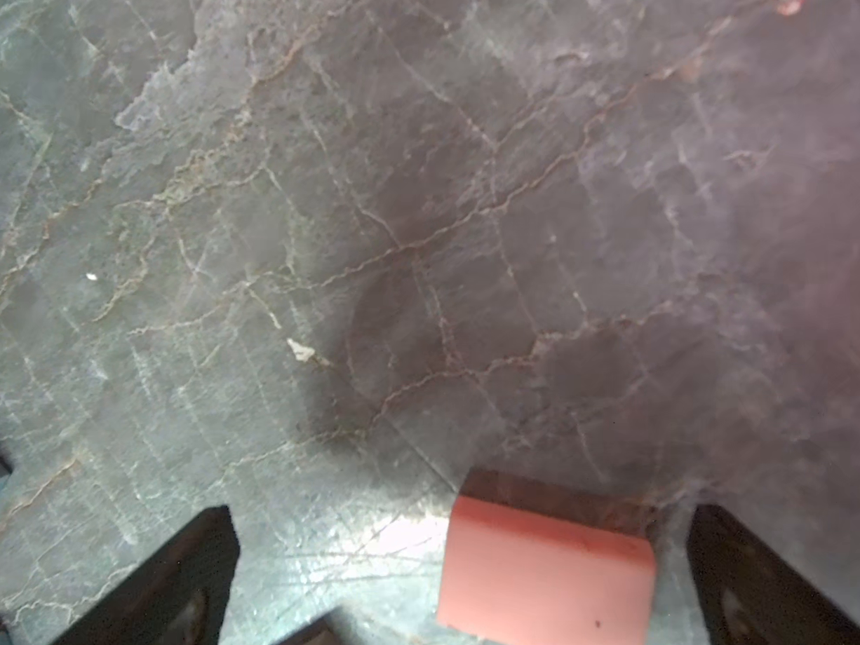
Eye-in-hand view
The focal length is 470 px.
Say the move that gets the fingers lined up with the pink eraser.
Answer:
1.8cm right, 1.4cm down
